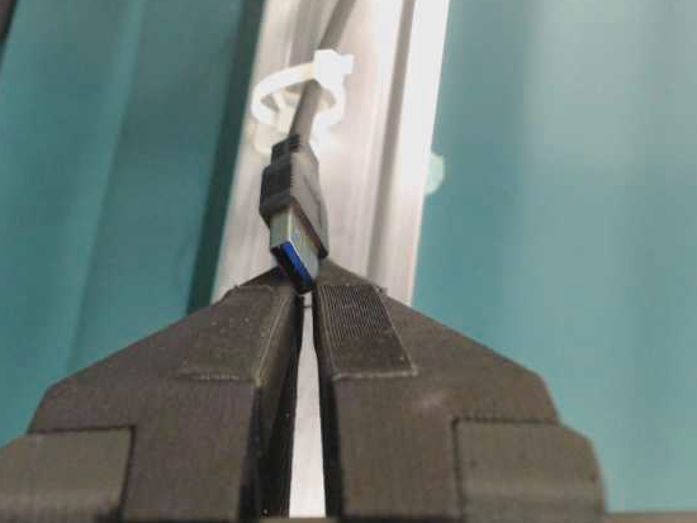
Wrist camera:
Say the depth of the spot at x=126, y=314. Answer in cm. 26.3 cm
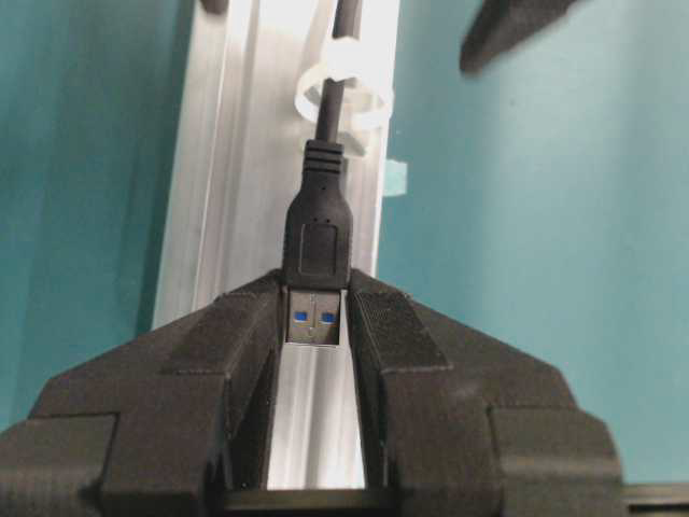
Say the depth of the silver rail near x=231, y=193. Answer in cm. 19.7 cm
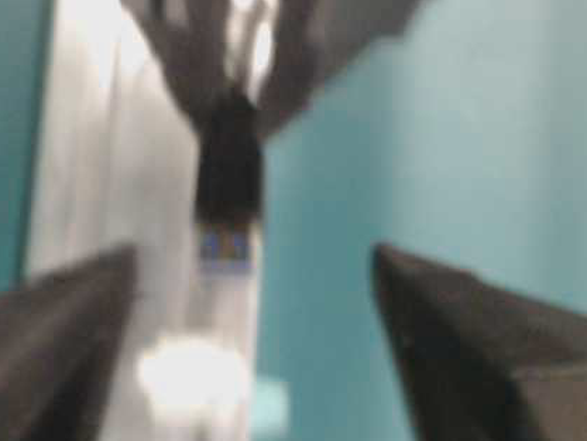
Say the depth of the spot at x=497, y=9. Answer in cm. 29.1 cm
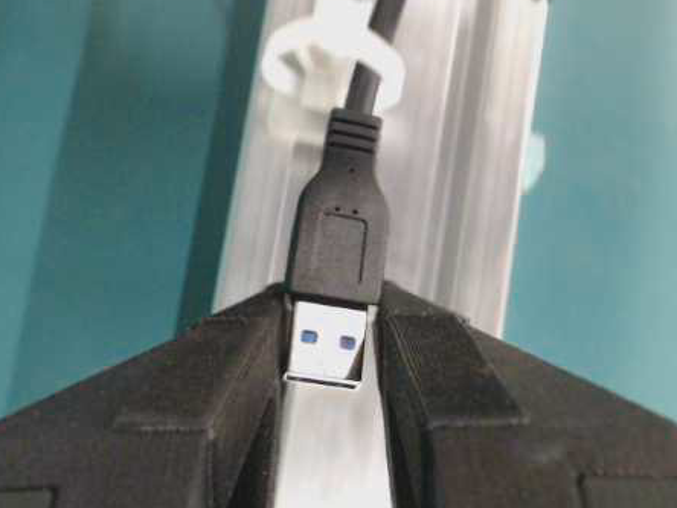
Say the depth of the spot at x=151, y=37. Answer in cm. 23.2 cm
